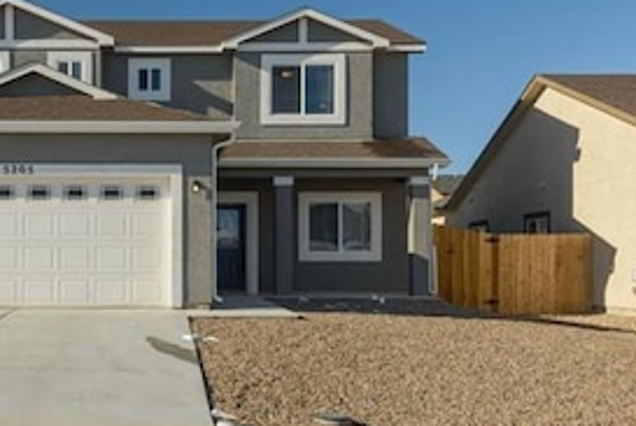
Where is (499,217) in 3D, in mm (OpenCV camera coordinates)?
(5433, 164, 25420)

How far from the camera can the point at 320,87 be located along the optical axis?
788 inches

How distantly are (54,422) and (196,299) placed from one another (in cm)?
595

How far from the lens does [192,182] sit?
43.6ft

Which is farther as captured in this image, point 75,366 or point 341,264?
point 341,264

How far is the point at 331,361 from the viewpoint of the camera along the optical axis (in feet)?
32.8

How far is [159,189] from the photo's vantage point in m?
13.3

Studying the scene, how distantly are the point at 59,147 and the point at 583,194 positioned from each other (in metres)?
13.8

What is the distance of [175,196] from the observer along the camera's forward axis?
13.2m

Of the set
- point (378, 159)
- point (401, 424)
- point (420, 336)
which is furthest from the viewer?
point (378, 159)

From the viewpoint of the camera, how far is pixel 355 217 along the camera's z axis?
19370 mm

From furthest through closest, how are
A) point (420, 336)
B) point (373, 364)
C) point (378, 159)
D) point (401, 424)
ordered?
1. point (378, 159)
2. point (420, 336)
3. point (373, 364)
4. point (401, 424)

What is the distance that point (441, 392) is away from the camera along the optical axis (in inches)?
366

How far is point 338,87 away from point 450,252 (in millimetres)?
5252

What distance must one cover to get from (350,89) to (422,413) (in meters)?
12.7

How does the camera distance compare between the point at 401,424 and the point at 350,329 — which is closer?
the point at 401,424

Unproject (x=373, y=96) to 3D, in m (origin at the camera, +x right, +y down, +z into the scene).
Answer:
(1.34, -3.04, 20.62)

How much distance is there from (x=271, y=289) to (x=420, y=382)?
9.36 meters

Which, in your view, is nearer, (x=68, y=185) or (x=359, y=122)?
(x=68, y=185)

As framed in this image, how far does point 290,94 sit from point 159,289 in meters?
8.32

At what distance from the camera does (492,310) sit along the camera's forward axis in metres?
18.9

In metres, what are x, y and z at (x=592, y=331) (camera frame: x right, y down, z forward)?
(4.67, 2.11, 14.69)

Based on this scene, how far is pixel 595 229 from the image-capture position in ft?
67.4
